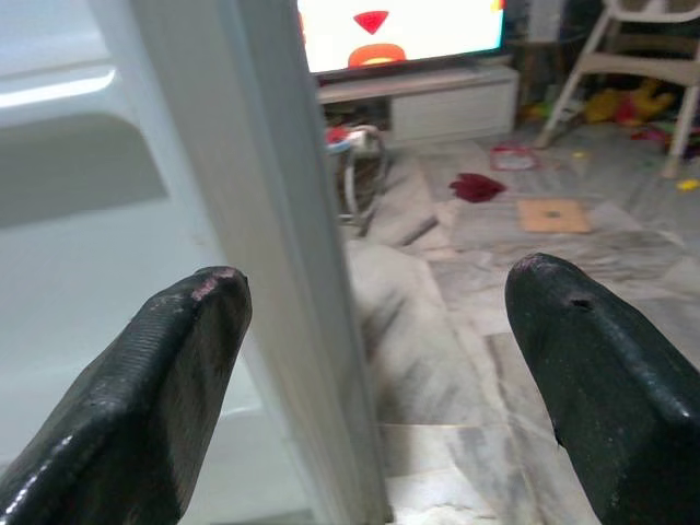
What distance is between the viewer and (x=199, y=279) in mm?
85

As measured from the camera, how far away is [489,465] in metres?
0.89

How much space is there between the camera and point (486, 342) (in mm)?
1132

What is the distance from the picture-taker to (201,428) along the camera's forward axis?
0.08 metres

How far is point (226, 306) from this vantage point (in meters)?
0.09

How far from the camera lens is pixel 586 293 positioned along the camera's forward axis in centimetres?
7.7

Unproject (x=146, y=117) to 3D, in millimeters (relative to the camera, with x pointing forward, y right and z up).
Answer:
(175, -82, 58)

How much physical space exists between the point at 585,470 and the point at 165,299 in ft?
0.25

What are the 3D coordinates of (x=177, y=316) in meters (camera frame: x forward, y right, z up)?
(0.070, -0.028, -0.008)

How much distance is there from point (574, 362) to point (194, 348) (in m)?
0.06

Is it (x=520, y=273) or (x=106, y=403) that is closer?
(x=106, y=403)

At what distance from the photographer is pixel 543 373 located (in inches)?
3.41

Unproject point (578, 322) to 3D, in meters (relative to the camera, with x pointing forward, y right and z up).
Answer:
(0.074, 0.037, -0.010)

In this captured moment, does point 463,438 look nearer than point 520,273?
No

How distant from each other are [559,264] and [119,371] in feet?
0.27

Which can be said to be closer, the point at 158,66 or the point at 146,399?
the point at 146,399

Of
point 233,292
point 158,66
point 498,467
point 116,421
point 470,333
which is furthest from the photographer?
point 470,333

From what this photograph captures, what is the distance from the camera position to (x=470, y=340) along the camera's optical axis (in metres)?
1.14

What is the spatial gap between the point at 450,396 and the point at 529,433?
0.18 metres

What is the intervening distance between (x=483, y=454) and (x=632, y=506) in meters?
0.94

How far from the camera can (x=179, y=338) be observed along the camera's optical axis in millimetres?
67

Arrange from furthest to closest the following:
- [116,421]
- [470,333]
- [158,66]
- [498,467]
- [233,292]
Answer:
[470,333] → [498,467] → [158,66] → [233,292] → [116,421]

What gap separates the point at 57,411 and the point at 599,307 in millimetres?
81
